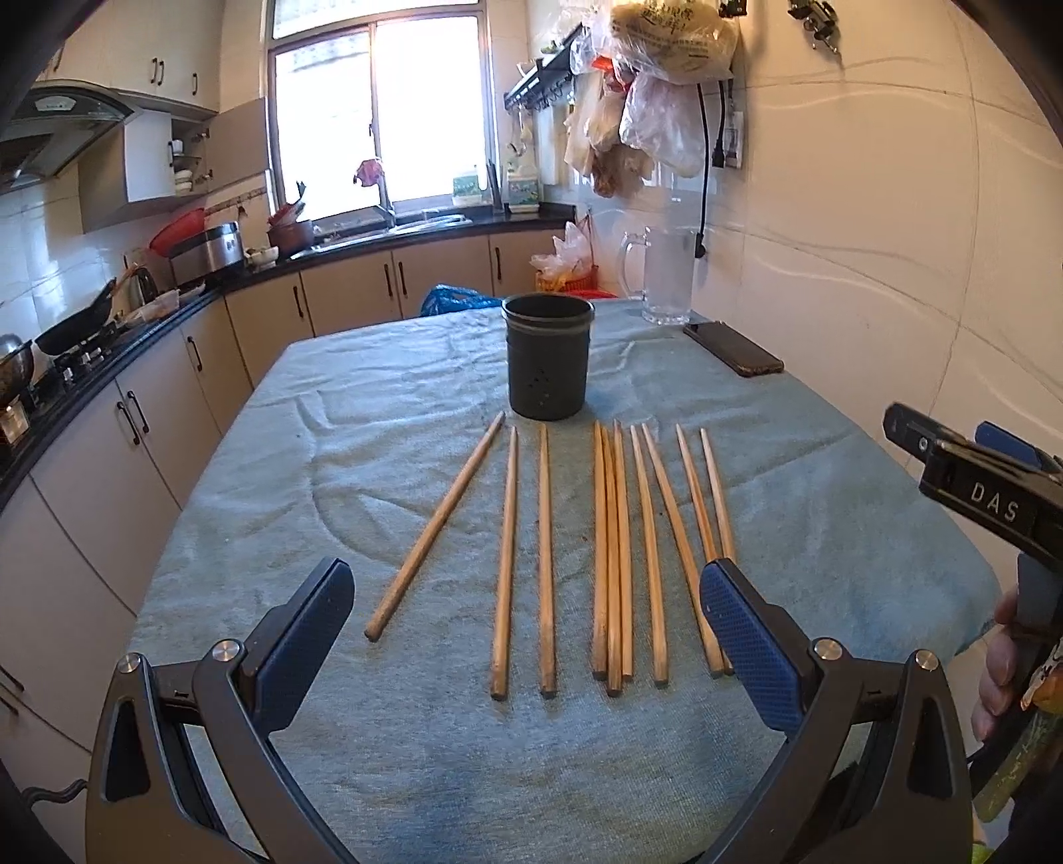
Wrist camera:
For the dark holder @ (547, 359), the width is 0.072 m.
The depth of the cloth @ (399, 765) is 0.137 m.
